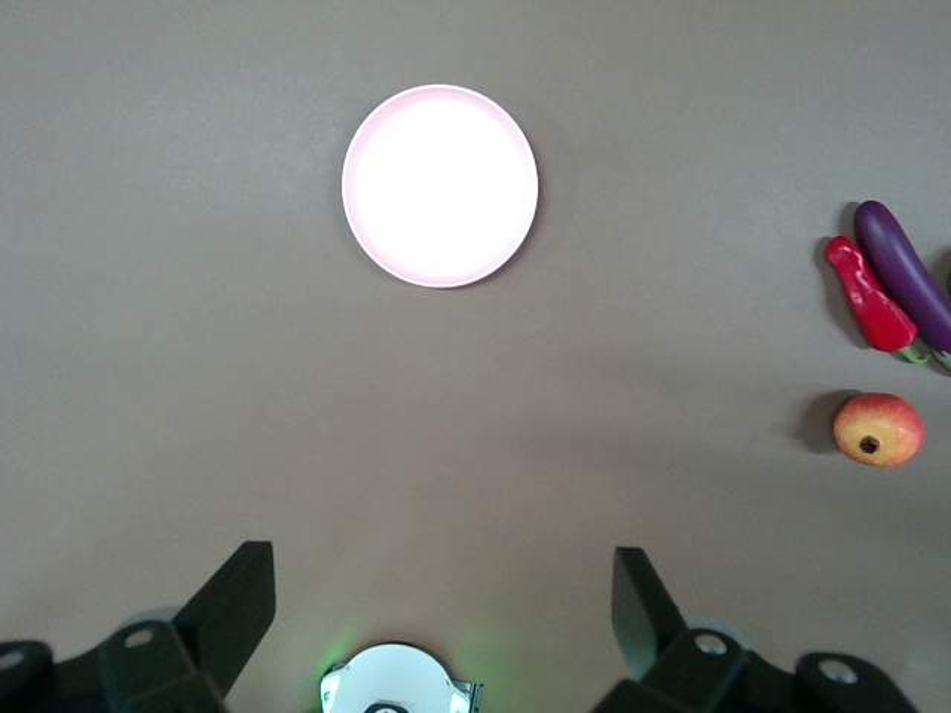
(1) For a grab at the centre of this view, which way would the grab be too far relative to the eggplant, right or left?
Solution: left
(2) Would you need to subtract from the pepper at (x=886, y=326)'s x-coordinate to reach the centre's x?
Solution: yes
